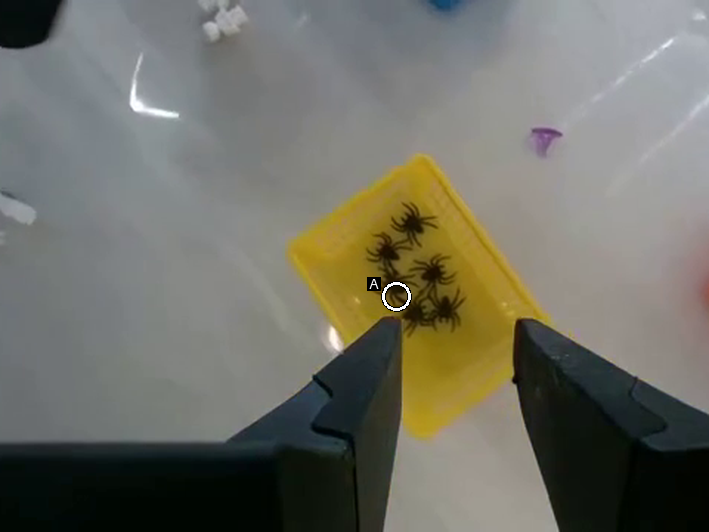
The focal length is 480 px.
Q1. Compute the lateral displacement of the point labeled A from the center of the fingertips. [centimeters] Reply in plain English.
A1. Roughly 3.1 cm to the left.

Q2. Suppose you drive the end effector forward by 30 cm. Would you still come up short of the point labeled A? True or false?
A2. False

